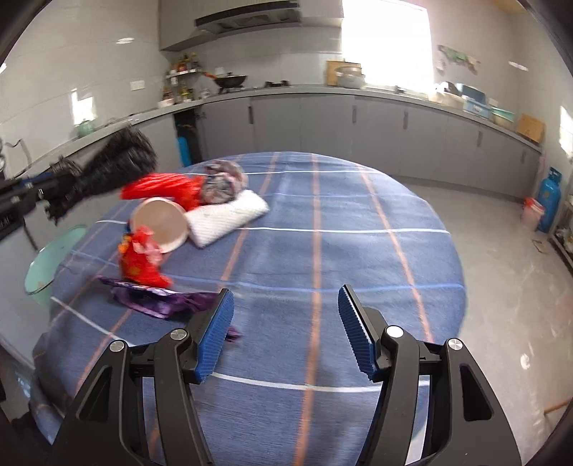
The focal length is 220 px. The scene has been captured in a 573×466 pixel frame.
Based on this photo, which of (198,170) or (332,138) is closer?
(198,170)

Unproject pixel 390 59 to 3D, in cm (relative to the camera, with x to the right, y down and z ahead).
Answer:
(105.1, -172.2, 146.5)

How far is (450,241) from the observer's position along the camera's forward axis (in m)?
0.217

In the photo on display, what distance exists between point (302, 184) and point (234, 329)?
0.902 feet

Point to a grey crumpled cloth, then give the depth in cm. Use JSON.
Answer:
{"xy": [222, 181], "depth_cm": 27.6}

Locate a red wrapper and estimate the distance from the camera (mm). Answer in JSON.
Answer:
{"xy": [138, 262], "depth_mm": 185}

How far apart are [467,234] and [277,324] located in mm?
1626

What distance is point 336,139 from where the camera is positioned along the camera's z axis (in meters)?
1.606

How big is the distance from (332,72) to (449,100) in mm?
1111

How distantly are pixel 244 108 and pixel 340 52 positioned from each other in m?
1.141

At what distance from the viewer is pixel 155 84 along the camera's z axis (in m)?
1.517

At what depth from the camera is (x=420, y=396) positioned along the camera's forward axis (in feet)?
0.314

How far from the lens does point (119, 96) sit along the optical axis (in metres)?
1.151

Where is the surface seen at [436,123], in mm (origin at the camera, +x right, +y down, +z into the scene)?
(1266, -925, 1335)

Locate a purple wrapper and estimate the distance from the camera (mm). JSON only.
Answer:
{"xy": [158, 299], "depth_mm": 174}

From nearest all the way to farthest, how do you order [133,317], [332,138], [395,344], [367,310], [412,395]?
[412,395] → [395,344] → [367,310] → [133,317] → [332,138]

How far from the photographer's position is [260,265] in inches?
8.77

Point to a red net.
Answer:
(158, 185)

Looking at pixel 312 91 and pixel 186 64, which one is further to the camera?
pixel 186 64

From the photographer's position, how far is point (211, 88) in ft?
6.225

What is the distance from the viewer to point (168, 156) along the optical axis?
1.277m

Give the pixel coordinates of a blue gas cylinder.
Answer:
[548,201]

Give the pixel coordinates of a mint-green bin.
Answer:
(50, 262)
